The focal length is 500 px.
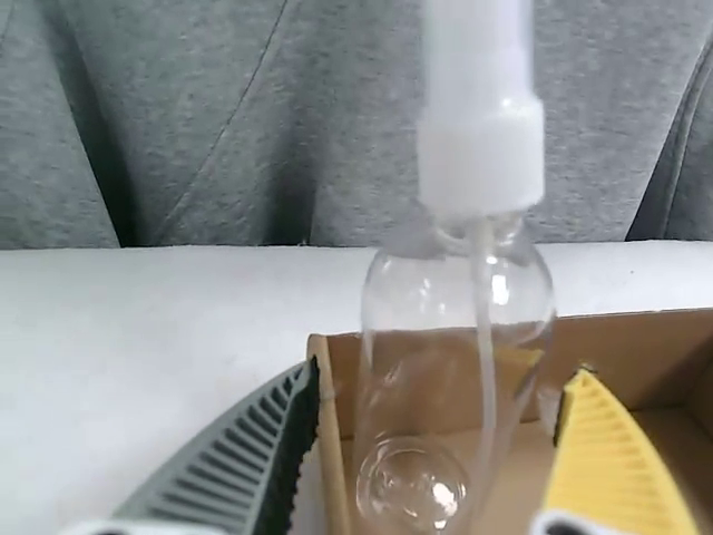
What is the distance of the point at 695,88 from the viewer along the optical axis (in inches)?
13.47

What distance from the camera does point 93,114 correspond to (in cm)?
32.5

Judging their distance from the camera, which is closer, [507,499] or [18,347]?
[507,499]

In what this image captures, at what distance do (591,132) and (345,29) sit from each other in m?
0.167

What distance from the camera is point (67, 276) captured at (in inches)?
10.86

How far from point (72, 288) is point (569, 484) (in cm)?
26.2

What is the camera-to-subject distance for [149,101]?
31.3cm

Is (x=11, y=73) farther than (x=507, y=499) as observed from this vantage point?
Yes

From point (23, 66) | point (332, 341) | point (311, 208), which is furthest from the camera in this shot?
point (311, 208)

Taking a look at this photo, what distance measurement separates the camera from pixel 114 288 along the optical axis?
0.886 ft

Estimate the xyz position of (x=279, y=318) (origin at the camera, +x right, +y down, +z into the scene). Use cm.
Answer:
(-4.1, 2.4, 25.9)

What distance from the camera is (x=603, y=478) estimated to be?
0.288ft

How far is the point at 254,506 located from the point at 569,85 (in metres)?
0.304

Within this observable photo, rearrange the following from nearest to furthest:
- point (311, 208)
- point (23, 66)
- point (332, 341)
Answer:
point (332, 341) → point (23, 66) → point (311, 208)

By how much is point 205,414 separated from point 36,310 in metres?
0.115

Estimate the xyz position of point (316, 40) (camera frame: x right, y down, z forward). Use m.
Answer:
(-0.023, -0.131, 0.286)

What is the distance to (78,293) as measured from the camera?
0.871 ft

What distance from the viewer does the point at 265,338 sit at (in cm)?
24.7

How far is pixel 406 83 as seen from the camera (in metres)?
0.300

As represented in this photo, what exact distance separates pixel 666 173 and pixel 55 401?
42.0 cm

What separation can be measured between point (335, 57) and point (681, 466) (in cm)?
26.2

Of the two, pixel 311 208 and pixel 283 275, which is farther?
pixel 311 208

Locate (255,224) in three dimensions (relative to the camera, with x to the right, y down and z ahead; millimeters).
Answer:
(-74, -34, 365)
